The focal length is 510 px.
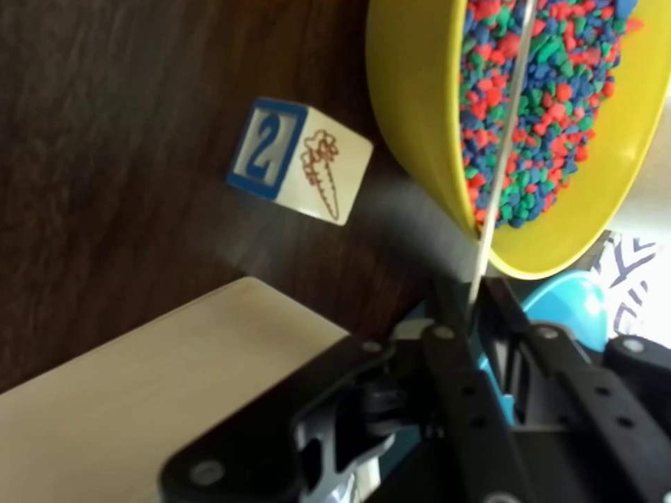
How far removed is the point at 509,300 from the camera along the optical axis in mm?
146

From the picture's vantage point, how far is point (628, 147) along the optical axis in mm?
242

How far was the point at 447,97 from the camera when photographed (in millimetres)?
133

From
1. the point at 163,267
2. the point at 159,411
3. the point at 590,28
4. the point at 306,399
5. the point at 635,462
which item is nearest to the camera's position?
the point at 635,462

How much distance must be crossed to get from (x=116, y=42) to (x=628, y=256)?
424mm

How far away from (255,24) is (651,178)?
7.92 inches

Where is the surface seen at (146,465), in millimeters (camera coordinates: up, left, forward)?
(-48, 42, 117)

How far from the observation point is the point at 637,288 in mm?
431

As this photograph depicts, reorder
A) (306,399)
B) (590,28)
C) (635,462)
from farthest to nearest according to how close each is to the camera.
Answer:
1. (590,28)
2. (306,399)
3. (635,462)

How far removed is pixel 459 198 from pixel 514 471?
0.296 feet

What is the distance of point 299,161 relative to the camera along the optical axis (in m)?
0.152

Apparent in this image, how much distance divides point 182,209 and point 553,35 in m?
0.170

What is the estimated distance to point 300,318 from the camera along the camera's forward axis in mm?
161

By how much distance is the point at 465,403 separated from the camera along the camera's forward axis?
0.092 meters

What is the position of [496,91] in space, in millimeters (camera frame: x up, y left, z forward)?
(64, -65, 203)

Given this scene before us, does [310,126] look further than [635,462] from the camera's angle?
Yes

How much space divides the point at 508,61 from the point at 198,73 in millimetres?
126

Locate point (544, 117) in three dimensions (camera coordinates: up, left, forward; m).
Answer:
(0.059, -0.092, 0.219)

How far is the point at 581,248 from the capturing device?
222 mm

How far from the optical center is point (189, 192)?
16.5 centimetres

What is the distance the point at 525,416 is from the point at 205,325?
0.098 metres

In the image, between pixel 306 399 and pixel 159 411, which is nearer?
pixel 306 399

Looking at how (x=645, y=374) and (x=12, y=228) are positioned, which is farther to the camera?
(x=12, y=228)
